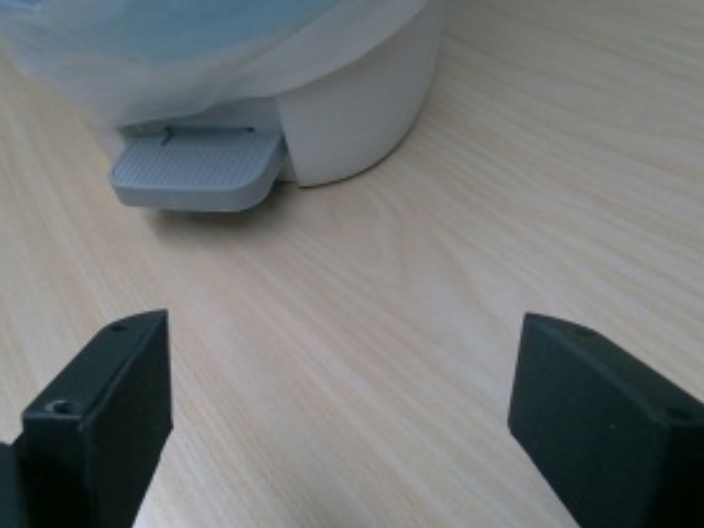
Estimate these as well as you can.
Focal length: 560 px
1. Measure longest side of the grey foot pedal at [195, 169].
approx. 2.6 inches
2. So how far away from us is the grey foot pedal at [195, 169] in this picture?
approx. 8.4 inches
